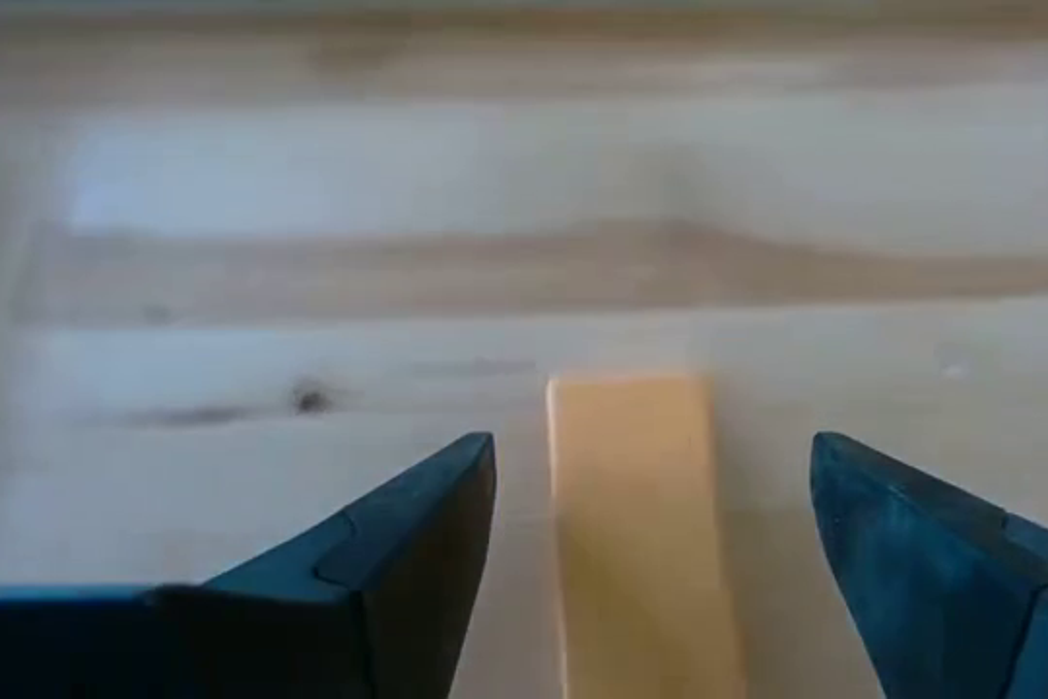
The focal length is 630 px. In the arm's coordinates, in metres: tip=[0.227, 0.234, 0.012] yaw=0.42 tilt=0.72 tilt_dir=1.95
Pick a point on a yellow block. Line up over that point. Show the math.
Yellow block: pixel (651, 641)
Going straight down, the gripper lands at: (652, 478)
Offset right in the image ≈ -0.001 m
Offset up in the image ≈ -0.029 m
Image right, in the arm's axes = (cos(yaw), sin(yaw)) = (cos(0.42), sin(0.42)) = (0.913, 0.408)
Image up, in the arm's axes = (-sin(yaw), cos(yaw)) = (-0.408, 0.913)
Move = offset right * image right + offset up * image up = -0.001 * (0.913, 0.408) + (-0.029) * (-0.408, 0.913) = (0.011, -0.027) m
New position = tip + move = (0.227, 0.234) + (0.011, -0.027) = (0.238, 0.207) m
Distance to move = sqrt(0.011^2 + (-0.027)^2) = 0.029 m
Lined up before moving (within 0.02 m)? 0.029 >= 0.02, so no
